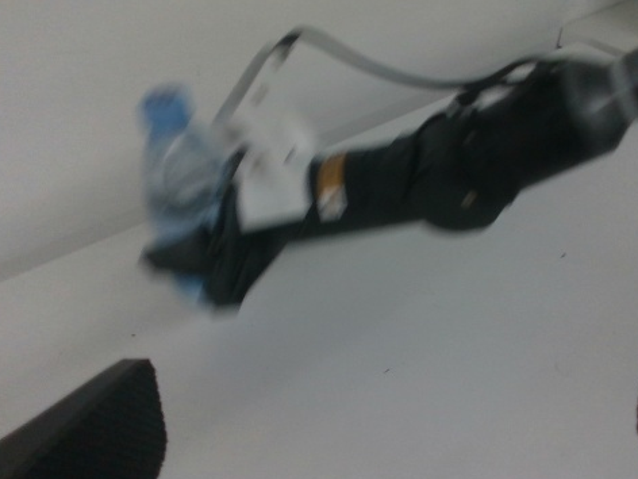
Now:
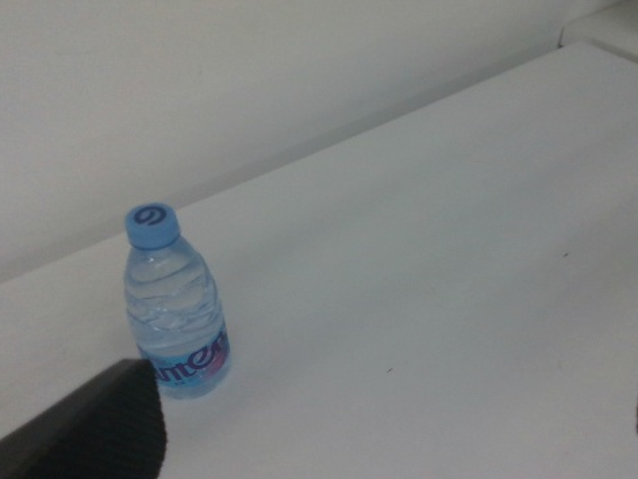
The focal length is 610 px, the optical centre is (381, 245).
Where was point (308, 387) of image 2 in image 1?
[306, 386]
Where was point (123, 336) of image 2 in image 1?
[123, 333]
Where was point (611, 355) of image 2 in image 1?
[608, 354]
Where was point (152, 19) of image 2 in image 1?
[151, 19]
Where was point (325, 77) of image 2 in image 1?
[324, 77]
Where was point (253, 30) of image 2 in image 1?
[252, 30]
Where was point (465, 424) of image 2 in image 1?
[462, 423]
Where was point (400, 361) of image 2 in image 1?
[398, 361]
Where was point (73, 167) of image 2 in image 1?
[73, 166]
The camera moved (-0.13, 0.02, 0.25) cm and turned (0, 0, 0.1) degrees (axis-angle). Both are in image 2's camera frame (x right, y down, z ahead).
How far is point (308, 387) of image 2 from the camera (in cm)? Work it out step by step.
In image 1: (306, 386)
Lens distortion: small
Without the rotation = (306, 386) rotated by (0, 0, -0.1) degrees = (306, 386)
Parallax in x = 306 - 308 = -2 px, too small to triangulate
Depth ≈ 49.8 cm
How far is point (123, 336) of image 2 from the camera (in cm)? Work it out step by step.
In image 1: (123, 333)
Lens distortion: small
Without the rotation = (123, 333) rotated by (0, 0, -0.1) degrees = (123, 333)
Parallax in y = 333 - 336 = -3 px, too small to triangulate
Depth ≈ 52.8 cm
